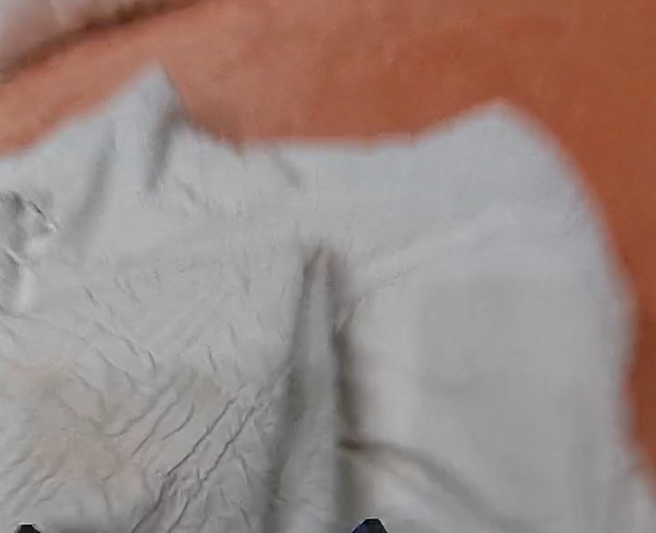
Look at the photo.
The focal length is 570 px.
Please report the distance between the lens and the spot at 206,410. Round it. 6 inches
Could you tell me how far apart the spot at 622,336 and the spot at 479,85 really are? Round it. 8 inches
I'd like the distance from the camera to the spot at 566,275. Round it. 7 inches
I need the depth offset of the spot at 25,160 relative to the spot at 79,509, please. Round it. 7 inches
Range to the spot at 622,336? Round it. 6 inches
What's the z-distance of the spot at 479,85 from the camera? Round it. 12 inches
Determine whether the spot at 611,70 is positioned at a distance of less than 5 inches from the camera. no
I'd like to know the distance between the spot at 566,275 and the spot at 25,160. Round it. 12 inches
